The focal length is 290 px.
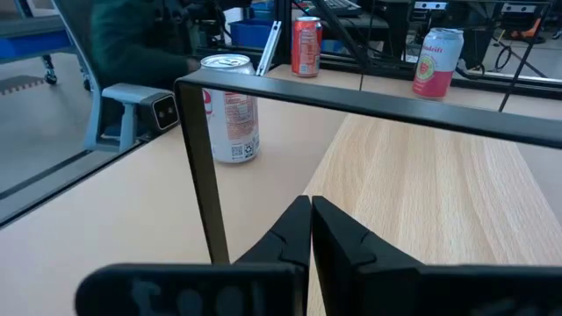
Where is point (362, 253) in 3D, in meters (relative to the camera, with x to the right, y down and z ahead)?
(0.017, 0.021, 0.063)

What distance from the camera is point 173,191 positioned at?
11.91 inches

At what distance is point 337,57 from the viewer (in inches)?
29.74

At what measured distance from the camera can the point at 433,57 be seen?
519 millimetres

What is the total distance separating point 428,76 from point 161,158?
1.614 ft

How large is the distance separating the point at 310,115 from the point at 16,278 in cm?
39.4

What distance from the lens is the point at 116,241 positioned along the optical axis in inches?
9.66

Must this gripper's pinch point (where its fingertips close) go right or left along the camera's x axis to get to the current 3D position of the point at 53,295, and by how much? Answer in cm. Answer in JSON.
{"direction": "left", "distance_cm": 17.9}

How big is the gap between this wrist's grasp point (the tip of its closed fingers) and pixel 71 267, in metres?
0.23

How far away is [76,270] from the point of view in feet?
0.72

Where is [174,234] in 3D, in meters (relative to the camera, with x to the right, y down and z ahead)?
(-0.099, 0.067, 0.251)

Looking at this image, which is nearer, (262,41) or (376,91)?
(376,91)

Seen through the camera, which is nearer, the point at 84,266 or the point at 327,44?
the point at 84,266

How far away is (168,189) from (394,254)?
288mm

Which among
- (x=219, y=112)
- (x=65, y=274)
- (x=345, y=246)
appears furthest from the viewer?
(x=219, y=112)

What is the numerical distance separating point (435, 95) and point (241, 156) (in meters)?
0.42

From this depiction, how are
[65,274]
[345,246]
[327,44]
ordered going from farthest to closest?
[327,44]
[65,274]
[345,246]

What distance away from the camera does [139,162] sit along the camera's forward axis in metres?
0.35

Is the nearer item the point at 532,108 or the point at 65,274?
the point at 65,274

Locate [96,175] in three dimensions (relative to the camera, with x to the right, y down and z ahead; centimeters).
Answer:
(-22.4, 1.9, 33.2)

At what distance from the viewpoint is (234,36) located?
0.86 metres

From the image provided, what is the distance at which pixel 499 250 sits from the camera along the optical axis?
0.779ft

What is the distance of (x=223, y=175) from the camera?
1.066 feet

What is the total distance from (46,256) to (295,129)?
31.4 cm

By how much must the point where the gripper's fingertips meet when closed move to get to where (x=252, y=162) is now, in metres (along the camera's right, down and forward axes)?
(-0.052, -0.014, 0.237)

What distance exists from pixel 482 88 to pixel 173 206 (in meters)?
0.68

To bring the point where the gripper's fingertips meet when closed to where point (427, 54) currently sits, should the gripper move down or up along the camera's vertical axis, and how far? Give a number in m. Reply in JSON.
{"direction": "up", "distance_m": 0.214}
